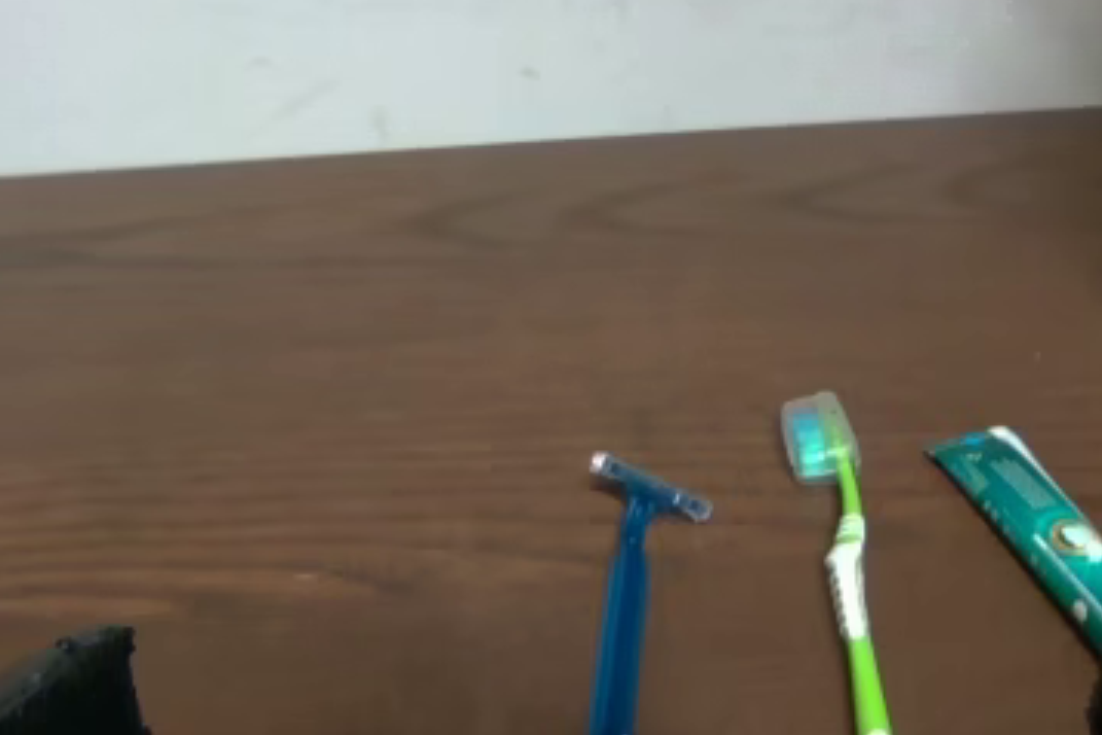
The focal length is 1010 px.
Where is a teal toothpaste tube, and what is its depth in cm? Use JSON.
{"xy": [1094, 588], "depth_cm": 29.4}
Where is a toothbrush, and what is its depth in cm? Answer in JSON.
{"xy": [819, 440], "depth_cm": 35.8}
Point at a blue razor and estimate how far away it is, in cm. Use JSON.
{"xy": [655, 498], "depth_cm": 34.9}
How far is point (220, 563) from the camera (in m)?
0.334
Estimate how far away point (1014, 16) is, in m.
0.597
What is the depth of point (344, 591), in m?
0.322
